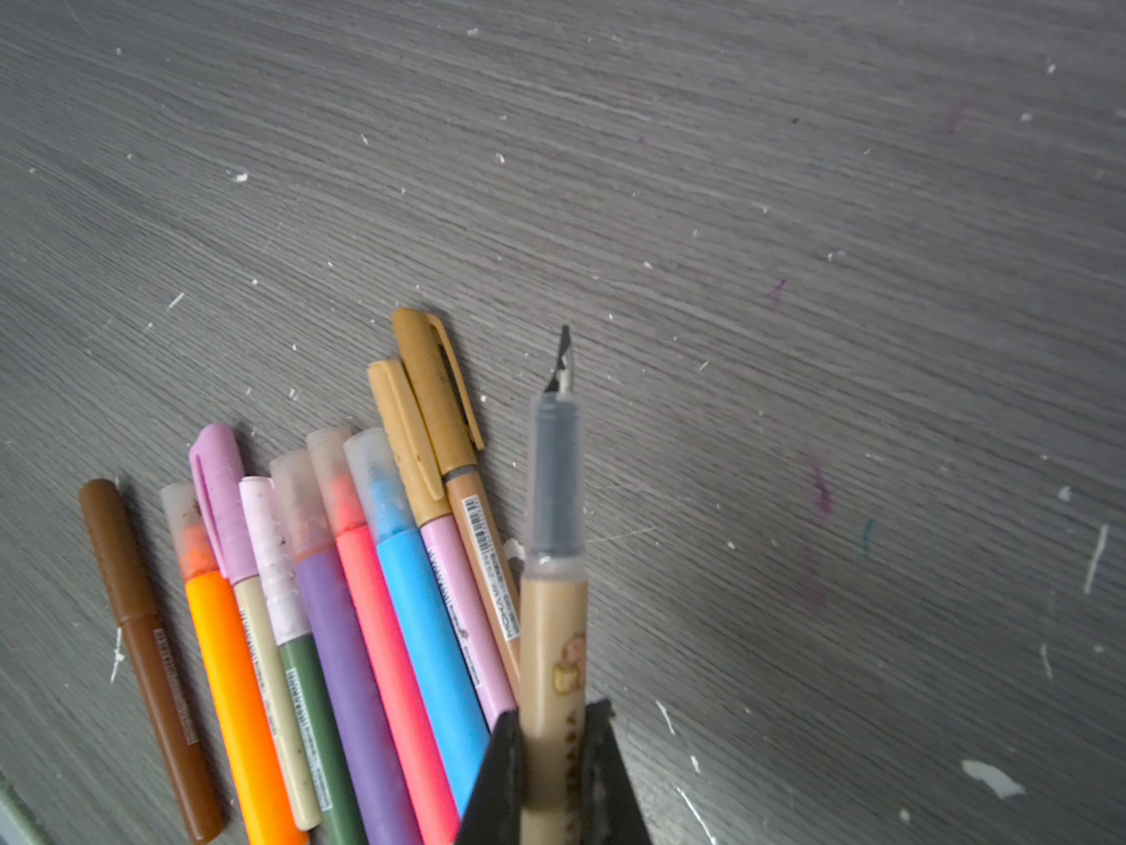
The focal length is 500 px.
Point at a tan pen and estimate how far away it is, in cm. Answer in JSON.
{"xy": [552, 617], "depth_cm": 8.0}
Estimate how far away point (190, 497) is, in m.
0.189
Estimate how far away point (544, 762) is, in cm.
7.8
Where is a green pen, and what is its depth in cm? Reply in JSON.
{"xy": [323, 763], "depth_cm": 16.2}
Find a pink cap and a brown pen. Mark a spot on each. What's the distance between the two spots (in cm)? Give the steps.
Pink cap: pixel (220, 494), depth ≈ 18.4 cm
Brown pen: pixel (149, 656), depth ≈ 18.8 cm
Difference in the image plane ≈ 6.4 cm
Depth difference = 18.8 − 18.4 = 0.4 cm
Distance = √(difference in the image plane² + depth difference²) = √(6.4² + 0.4²) = 6.4 cm
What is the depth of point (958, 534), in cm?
13.2
